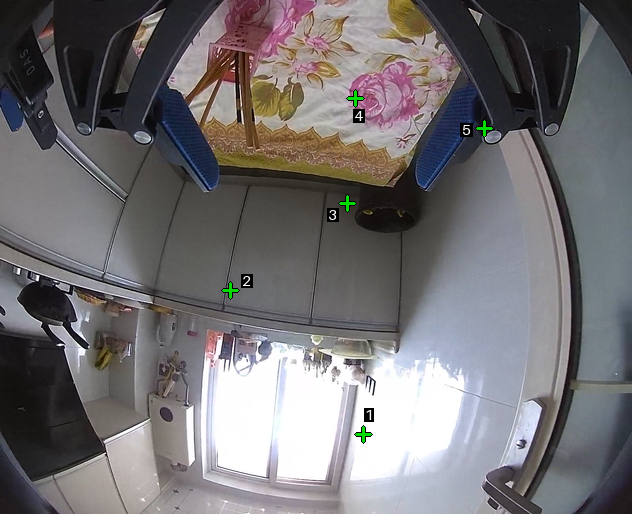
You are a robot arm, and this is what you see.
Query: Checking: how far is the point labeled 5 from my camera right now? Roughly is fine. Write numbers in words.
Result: Six centimetres
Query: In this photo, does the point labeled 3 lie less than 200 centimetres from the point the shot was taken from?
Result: Yes
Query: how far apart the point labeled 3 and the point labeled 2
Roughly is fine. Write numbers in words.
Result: Seventy centimetres
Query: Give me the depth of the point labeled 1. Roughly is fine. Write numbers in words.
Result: One hundred seventeen centimetres
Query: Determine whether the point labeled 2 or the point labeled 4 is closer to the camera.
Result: The point labeled 4
